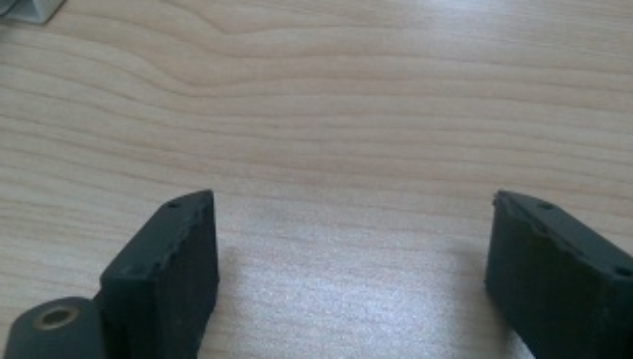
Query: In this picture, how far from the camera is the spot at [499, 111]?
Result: 0.137 meters.
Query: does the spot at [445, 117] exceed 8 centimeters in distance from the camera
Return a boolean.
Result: True
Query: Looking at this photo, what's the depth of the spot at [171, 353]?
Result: Maybe 0.069 meters.
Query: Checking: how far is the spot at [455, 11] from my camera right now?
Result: That's 0.160 meters.
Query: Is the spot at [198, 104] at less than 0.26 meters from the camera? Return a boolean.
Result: True
